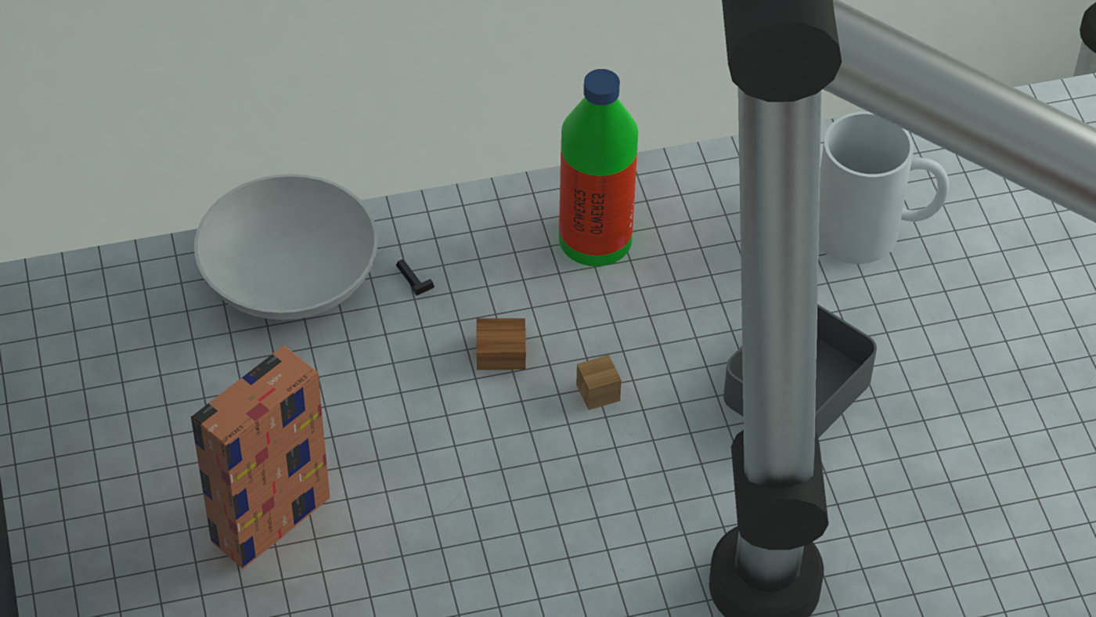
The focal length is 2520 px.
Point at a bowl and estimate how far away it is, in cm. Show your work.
Location: (286, 246)
Opposite edges: (194, 246), (376, 246)
Size in pixels = 376 − 194 = 182 px
True size ≈ 15.9 cm
Distance = focal length × true size ÷ size in pixels = 2520 × 15.9 ÷ 182 = 220.2 cm
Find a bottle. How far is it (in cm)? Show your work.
Location: (597, 174)
Opposite edges: (561, 166), (636, 168)
Size in pixels = √((636 − 561)² + (168 − 166)²) = 75 px
True size ≈ 6.4 cm
Distance = focal length × true size ÷ size in pixels = 2520 × 6.4 ÷ 75 = 215.0 cm
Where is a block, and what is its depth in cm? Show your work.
Location: (598, 382)
Opposite edges: (592, 359), (605, 405)
Size in pixels = √((605 − 592)² + (405 − 359)²) = 48 px
True size ≈ 4.0 cm
Distance = focal length × true size ÷ size in pixels = 2520 × 4.0 ÷ 48 = 210.0 cm
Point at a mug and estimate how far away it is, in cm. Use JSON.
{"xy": [868, 187], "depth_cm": 215.5}
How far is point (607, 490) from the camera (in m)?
2.075
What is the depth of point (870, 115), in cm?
219.2
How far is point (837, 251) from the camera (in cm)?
222.8
